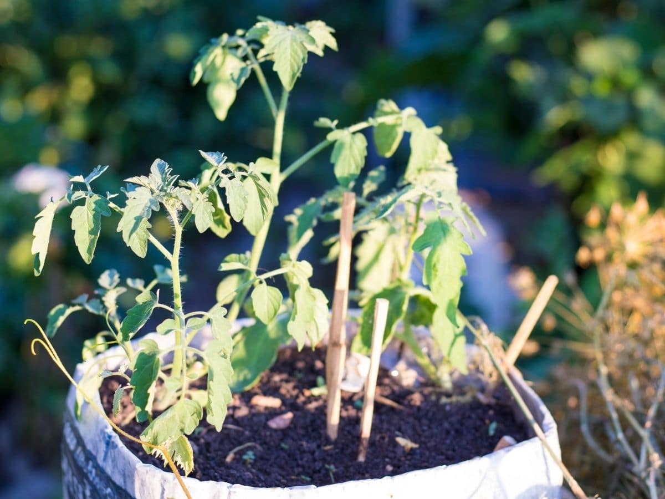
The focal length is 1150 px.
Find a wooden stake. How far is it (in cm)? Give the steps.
Position in the image: (339, 318)
Opposite edges: (330, 438), (349, 192)
Size in the image = sqrt((349 - 330)^2 + (438 - 192)^2) = 247 px
Physical size: about 16.2 cm
Distance from the camera = focal length * physical size / size in the image = 1150 * 16.2 / 247 = 75.4 cm
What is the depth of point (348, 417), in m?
0.793
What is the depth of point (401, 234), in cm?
83.1
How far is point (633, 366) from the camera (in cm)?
91.6
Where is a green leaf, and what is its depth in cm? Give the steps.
Position in the image: (445, 284)
Opposite edges: (438, 219), (455, 366)
Size in the image = sqrt((455 - 438)^2 + (366 - 219)^2) = 148 px
Physical size: about 9.2 cm
Distance from the camera = focal length * physical size / size in the image = 1150 * 9.2 / 148 = 71.5 cm
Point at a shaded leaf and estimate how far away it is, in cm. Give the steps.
Position in the image: (218, 382)
Opposite edges: (217, 430), (219, 340)
Size in the image = sqrt((219 - 217)^2 + (430 - 340)^2) = 90 px
Physical size: about 5.1 cm
Distance from the camera = focal length * physical size / size in the image = 1150 * 5.1 / 90 = 65.2 cm
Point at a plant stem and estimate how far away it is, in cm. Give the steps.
Position in the image: (266, 223)
Opposite edges: (235, 319), (286, 92)
Size in the image = sqrt((286 - 235)^2 + (319 - 92)^2) = 233 px
Physical size: about 15.8 cm
Distance from the camera = focal length * physical size / size in the image = 1150 * 15.8 / 233 = 78.0 cm
